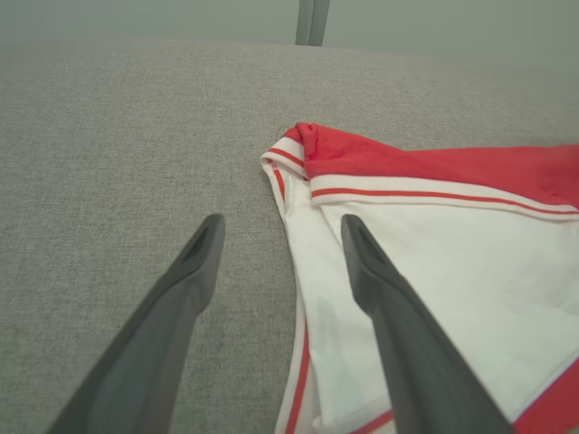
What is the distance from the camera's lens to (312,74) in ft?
0.984

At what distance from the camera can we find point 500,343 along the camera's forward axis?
13.8 centimetres

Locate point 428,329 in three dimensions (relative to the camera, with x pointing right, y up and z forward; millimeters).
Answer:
(30, -24, 66)

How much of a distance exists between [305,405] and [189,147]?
0.546ft

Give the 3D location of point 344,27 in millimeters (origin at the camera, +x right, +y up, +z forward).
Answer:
(134, 452, 682)

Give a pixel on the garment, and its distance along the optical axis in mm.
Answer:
[461,163], 197 mm

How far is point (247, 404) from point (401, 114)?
0.244m

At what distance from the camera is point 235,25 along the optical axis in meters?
0.632

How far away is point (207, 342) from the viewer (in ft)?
0.425

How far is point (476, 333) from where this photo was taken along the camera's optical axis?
0.461 ft

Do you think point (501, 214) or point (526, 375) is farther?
point (501, 214)

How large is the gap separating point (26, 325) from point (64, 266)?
3.0cm

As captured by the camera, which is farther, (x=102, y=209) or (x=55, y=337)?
(x=102, y=209)

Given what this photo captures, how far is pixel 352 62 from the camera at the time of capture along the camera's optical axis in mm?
338

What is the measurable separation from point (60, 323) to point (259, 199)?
116 mm

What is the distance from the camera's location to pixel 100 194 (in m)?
0.167

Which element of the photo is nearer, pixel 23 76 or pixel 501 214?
pixel 501 214

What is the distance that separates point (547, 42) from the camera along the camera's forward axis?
76.5 cm
